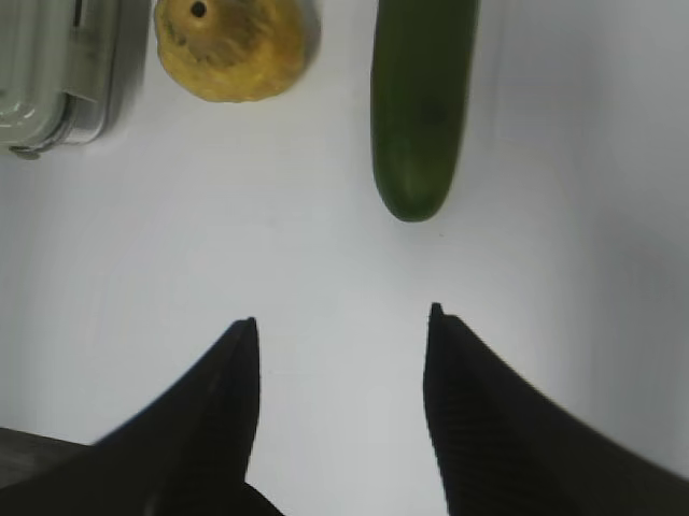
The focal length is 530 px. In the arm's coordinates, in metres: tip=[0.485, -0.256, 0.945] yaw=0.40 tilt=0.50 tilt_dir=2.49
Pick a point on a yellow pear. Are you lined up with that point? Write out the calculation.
Yellow pear: pixel (233, 51)
Going straight down, the gripper lands at: (415, 288)
Error right in the picture ~ -0.074 m
Error up in the picture ~ 0.110 m
Picture right, in the arm's axes = (cos(yaw), sin(yaw)) = (cos(0.40), sin(0.40)) = (0.921, 0.389)
Picture up, in the arm's axes = (-sin(yaw), cos(yaw)) = (-0.389, 0.921)
Move = error right * picture right + error up * picture up = -0.074 * (0.921, 0.389) + 0.110 * (-0.389, 0.921) = (-0.111, 0.073) m
New position = tip + move = (0.485, -0.256) + (-0.111, 0.073) = (0.374, -0.183) m
Distance to move = sqrt((-0.111)**2 + 0.073**2) = 0.133 m
Lined up (within 0.02 m)? 0.133 >= 0.02, so no
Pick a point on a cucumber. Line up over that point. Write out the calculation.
Cucumber: pixel (424, 37)
Going straight down, the gripper lands at: (415, 288)
Error right in the picture ~ 0.007 m
Error up in the picture ~ 0.117 m
Picture right, in the arm's axes = (cos(yaw), sin(yaw)) = (cos(0.40), sin(0.40)) = (0.921, 0.389)
Picture up, in the arm's axes = (-sin(yaw), cos(yaw)) = (-0.389, 0.921)
Move = error right * picture right + error up * picture up = 0.007 * (0.921, 0.389) + 0.117 * (-0.389, 0.921) = (-0.039, 0.110) m
New position = tip + move = (0.485, -0.256) + (-0.039, 0.110) = (0.446, -0.146) m
Distance to move = sqrt((-0.039)**2 + 0.110**2) = 0.117 m
Already lined up (within 0.02 m)? 0.117 >= 0.02, so no
